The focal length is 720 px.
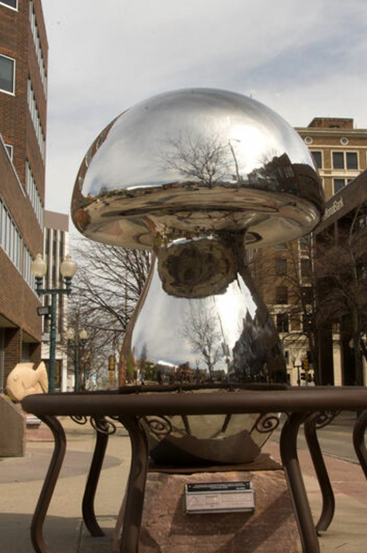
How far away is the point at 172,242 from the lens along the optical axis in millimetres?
4226

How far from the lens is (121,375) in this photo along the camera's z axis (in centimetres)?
417

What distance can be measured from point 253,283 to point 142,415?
4.32 ft

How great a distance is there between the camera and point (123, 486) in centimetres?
825

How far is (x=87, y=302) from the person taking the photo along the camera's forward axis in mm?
24948

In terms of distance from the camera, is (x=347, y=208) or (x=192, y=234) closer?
(x=192, y=234)

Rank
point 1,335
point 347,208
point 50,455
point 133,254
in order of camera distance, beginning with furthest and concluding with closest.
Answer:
point 347,208 → point 1,335 → point 133,254 → point 50,455

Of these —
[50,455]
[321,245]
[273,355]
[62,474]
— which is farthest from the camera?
[321,245]

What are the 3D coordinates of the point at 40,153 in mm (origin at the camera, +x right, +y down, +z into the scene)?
(-7368, -6333, 37369)

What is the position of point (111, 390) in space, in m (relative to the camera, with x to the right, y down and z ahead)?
(-0.45, 0.71, 4.51)

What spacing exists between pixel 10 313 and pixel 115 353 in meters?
8.36

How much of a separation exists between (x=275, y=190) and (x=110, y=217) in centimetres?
97

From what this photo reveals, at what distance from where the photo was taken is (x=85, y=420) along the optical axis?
14.4ft

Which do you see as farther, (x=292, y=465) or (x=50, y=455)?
(x=50, y=455)

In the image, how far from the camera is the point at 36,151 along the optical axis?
35.2 meters

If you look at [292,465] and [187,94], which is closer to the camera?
[292,465]

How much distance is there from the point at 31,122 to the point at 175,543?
30.7m

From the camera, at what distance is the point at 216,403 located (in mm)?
3161

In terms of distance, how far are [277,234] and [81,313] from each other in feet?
67.9

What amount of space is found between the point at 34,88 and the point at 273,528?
105ft

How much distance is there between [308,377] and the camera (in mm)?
52083

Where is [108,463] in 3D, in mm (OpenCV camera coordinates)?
(-1166, 2918, 11292)

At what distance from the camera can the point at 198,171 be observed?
388cm
